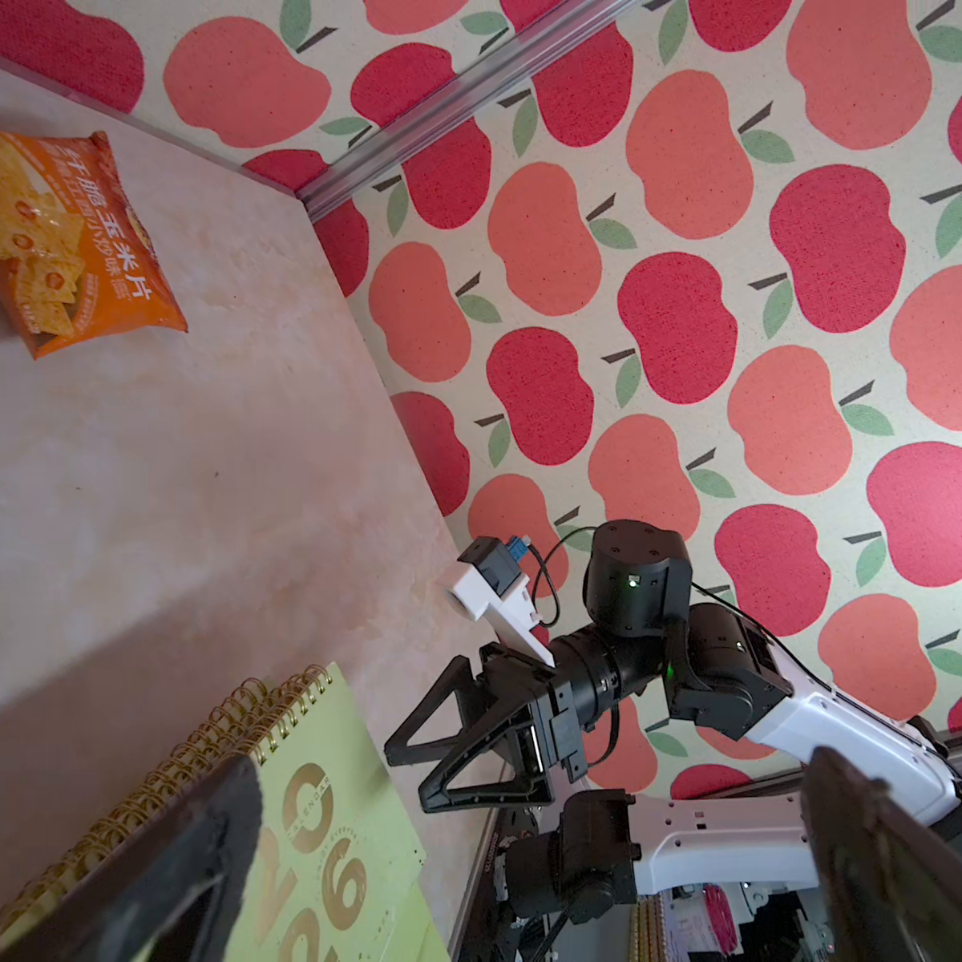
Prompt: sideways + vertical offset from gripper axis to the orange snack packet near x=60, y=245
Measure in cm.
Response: left: 27.0, up: 5.7

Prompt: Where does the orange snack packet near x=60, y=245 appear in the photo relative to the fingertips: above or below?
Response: above

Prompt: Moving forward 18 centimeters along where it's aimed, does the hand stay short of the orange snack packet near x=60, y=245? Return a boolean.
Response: true

